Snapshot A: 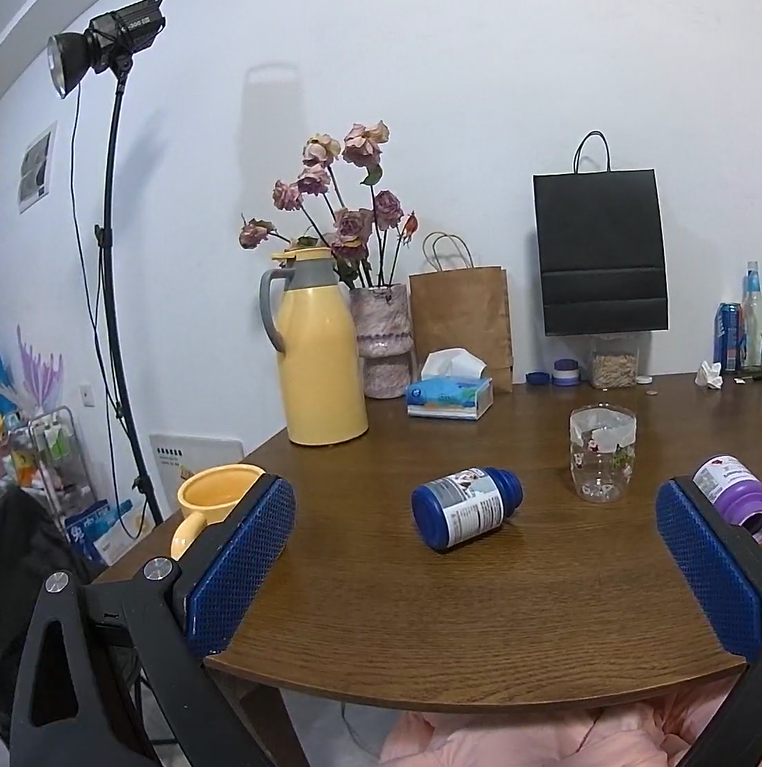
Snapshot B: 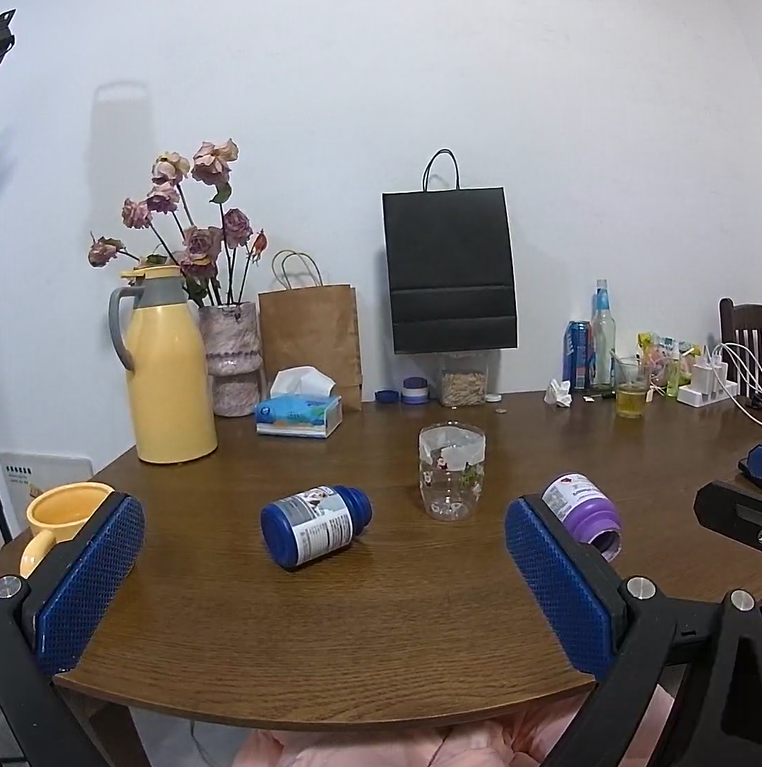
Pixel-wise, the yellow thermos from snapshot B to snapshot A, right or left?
right

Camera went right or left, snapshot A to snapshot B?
right

